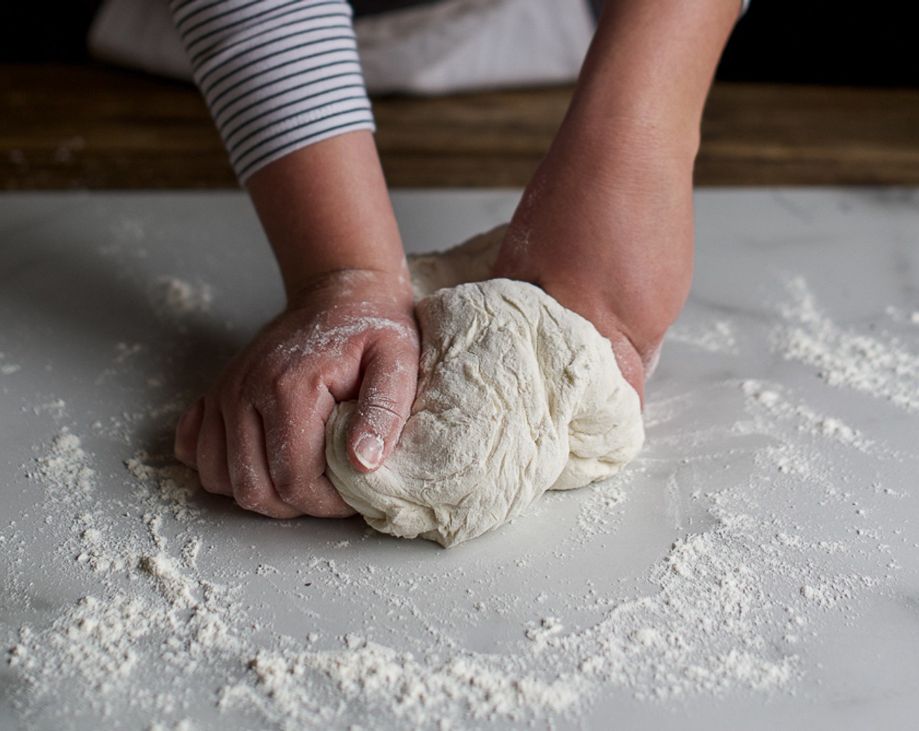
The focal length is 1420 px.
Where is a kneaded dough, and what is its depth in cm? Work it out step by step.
Position in the image: (491, 408)
Endpoints: (386, 532), (571, 312)
Span in the image = √((571 - 386)² + (532 - 312)²) = 287 px
True span ≈ 15.5 cm
Distance from the camera = focal length · true span / span in the image = 1420 · 15.5 / 287 = 76.7 cm
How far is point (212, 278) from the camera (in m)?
1.015
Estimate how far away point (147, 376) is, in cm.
88.9
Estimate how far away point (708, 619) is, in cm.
71.5
